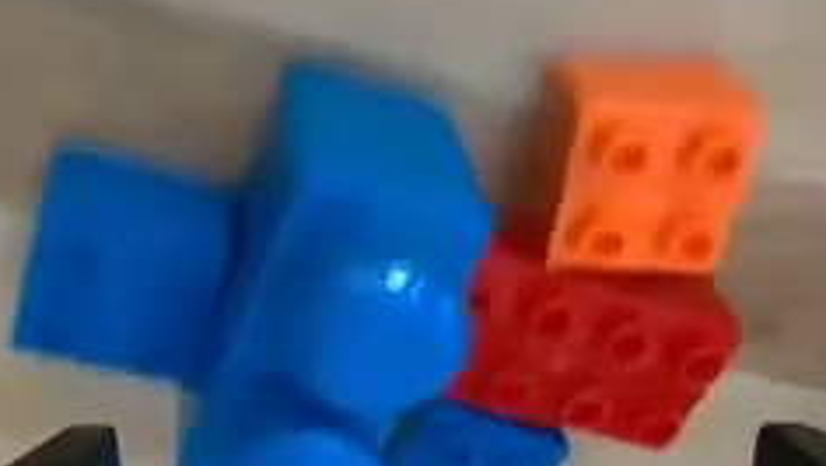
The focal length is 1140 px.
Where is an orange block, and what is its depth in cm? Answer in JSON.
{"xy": [652, 127], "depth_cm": 19.0}
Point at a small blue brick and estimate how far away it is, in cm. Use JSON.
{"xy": [474, 464], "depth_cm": 22.5}
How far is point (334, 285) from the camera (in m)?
0.163
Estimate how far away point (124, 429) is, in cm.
24.0
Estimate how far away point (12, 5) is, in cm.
18.7
